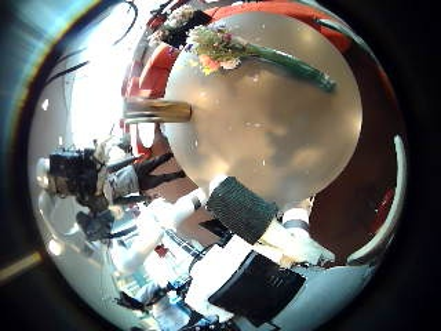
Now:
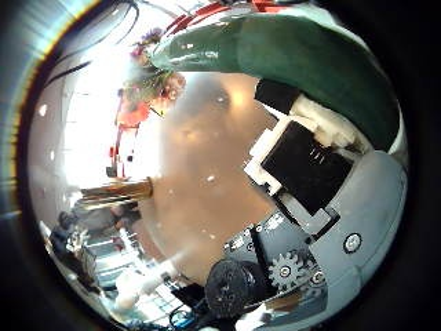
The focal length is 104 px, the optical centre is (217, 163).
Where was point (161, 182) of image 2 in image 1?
[205, 98]
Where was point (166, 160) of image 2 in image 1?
[211, 80]
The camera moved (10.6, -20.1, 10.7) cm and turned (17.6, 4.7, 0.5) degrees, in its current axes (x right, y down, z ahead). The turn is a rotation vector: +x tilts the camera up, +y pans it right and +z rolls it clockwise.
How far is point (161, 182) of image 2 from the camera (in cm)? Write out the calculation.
In image 1: (205, 98)
Lens distortion: too large to triangulate
Depth ≈ 32.8 cm
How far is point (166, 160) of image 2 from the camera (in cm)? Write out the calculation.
In image 1: (211, 80)
Lens distortion: too large to triangulate
Depth ≈ 31.3 cm
